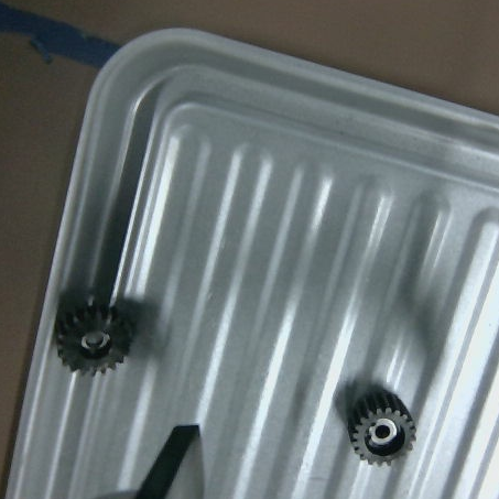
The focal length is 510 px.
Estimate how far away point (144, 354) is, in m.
0.173
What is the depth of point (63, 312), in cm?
16.1
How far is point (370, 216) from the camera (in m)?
0.168
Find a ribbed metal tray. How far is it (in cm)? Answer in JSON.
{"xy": [340, 232], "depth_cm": 16.8}
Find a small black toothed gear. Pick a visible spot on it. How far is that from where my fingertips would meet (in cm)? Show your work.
Where the fingertips would meet: at (352, 434), depth ≈ 16.0 cm
Small black toothed gear: at (380, 425), depth ≈ 17.0 cm
Forward = object depth - fingertip depth = 17.0 - 16.0 = 1.0 cm
Right of the fingertips ≈ 1.0 cm
Down from the fingertips ≈ 0.1 cm
Straight-line distance = √(forward² + right² + down²) = √(1.0² + 1.0² + 0.1²) = 1.4 cm
